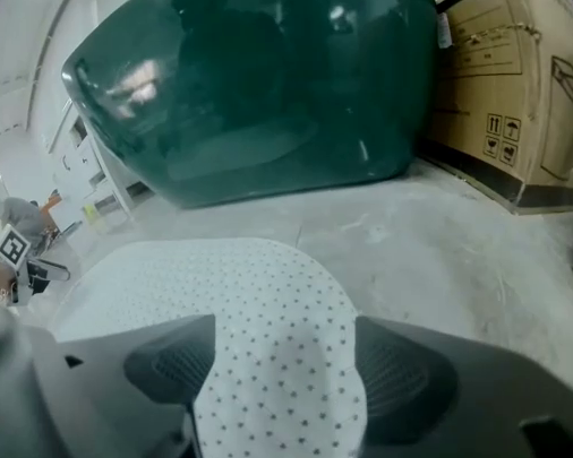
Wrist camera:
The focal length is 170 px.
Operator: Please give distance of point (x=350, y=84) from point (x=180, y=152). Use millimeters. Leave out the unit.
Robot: 379
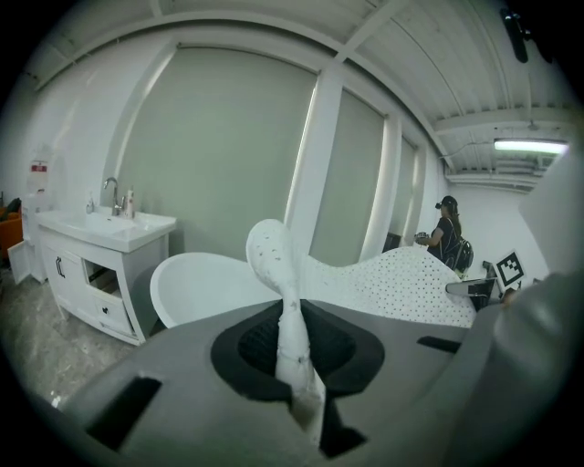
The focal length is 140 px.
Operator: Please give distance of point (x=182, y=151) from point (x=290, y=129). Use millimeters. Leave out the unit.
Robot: 906
